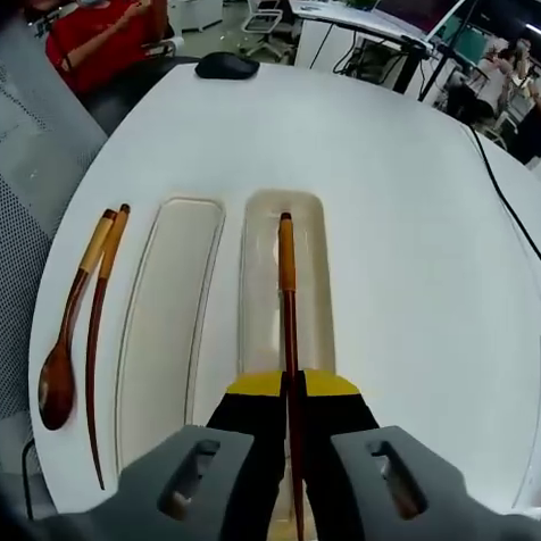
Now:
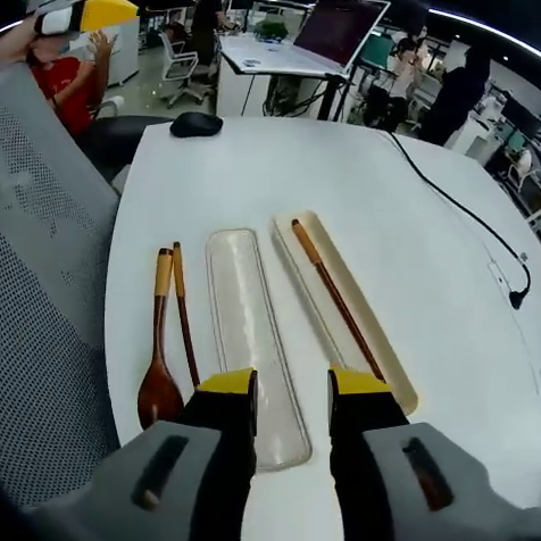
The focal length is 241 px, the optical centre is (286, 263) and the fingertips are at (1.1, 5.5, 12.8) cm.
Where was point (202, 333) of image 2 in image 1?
[111, 323]
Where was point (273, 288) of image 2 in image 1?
[213, 288]
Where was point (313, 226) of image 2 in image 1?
[308, 224]
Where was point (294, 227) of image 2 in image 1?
[282, 222]
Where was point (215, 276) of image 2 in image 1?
[151, 256]
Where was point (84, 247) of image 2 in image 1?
[49, 200]
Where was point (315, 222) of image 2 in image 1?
[315, 218]
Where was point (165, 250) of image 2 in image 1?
[110, 213]
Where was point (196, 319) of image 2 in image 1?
[109, 308]
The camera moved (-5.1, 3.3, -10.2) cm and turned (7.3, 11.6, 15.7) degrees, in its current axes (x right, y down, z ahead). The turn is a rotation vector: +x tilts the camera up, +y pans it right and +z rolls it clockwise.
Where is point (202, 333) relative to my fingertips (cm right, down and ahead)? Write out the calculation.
Match in image 1: (111, 323)
Lens distortion: too large to triangulate
Depth ≈ 19.7 cm
Right of the camera ≈ -7.4 cm
Down from the camera ≈ 6.1 cm
From the fingertips = (right, down, depth) − fingertips = (-7.4, 6.1, 19.7) − (1.1, 5.5, 12.8) = (-8.5, 0.6, 6.9) cm
Would the fingertips close on that exact spot? no
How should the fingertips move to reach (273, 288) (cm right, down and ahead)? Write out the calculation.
Match in image 1: (213, 288)
Lens distortion: small
Corrected for the turn = (213, 288) rotated by (-7.3, -11.6, -15.7) degrees = (168, 351)
Disparity in x = 168 − 273 = -105 px
Pixels from centre = 168 − 286 = -118 px
Depth = (focal length × move right − pixels from centre × move ahead) / disparity = (241 × (-5.1) − (-118) × (-10.2)) / (-105) = (-1229.1 − 1203.6) / (-105) = -2432.7 / (-105) = 23.2 cm
Right of the camera = (x − centre x) × depth / focal length = (273 − 286) × 23.2 / 241 = -1.3 cm
Down from the camera = (y − centre y) × depth / focal length = (288 − 263) × 23.2 / 241 = 2.4 cm
From the fingertips = (right, down, depth) − fingertips = (-1.3, 2.4, 23.2) − (1.1, 5.5, 12.8) = (-2.4, -3.1, 10.4) cm
Would the fingertips close on that exact spot? no
